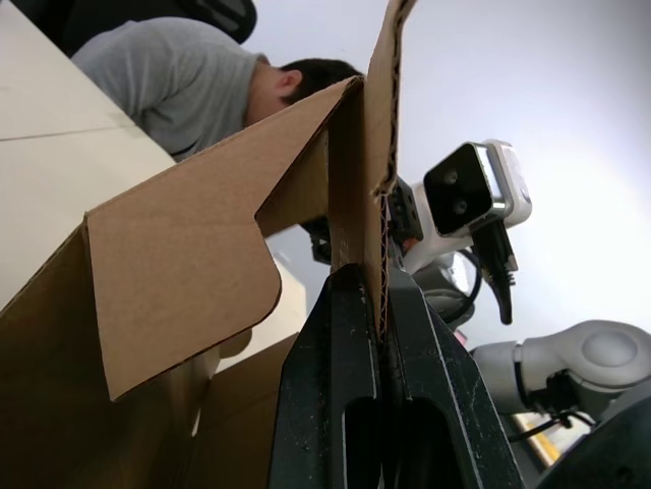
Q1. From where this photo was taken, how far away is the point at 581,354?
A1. roughly 31.5 centimetres

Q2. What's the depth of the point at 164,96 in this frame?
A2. roughly 82.3 centimetres

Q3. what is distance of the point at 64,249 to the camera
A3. roughly 8.4 centimetres

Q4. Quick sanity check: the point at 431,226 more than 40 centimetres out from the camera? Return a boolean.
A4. false

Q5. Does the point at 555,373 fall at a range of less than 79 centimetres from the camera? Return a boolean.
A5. true

